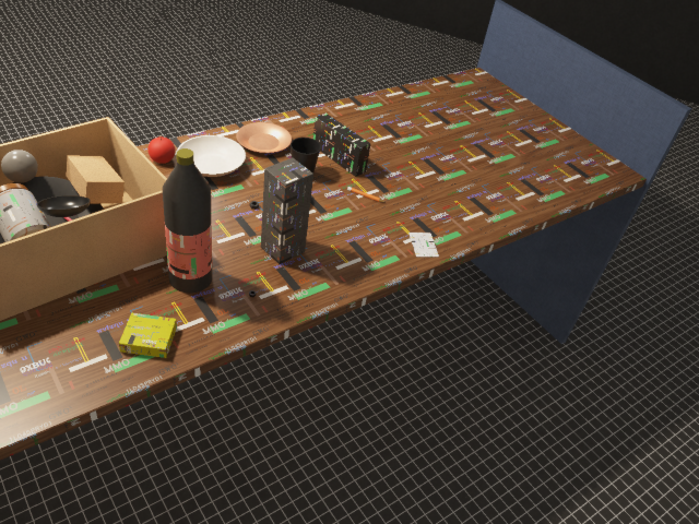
How far back from the lens is the cup @ x=306, y=152 (m)? Format: JSON -> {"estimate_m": 1.69}
Depth estimate for point x=258, y=129, please. Give it in m. Format: JSON -> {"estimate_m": 1.81}
Depth estimate for the bowl @ x=63, y=203, please. Give it in m. Format: JSON -> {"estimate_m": 1.32}
Depth of point x=180, y=214 from the viewer (m)? Format: JSON -> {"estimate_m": 1.21}
Say how far the bowl @ x=63, y=203 is from the cup @ x=306, y=152. Give it in m. Format: JSON -> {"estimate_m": 0.61}
Is it the box @ x=285, y=210 or point x=28, y=439 that's farther from the camera? Format: JSON -> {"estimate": "box @ x=285, y=210"}
How far is point x=72, y=265 away from point x=180, y=214 (m)? Format: JSON -> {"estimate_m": 0.25}
Camera distance of point x=154, y=346 (m)? Format: JSON -> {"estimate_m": 1.20}
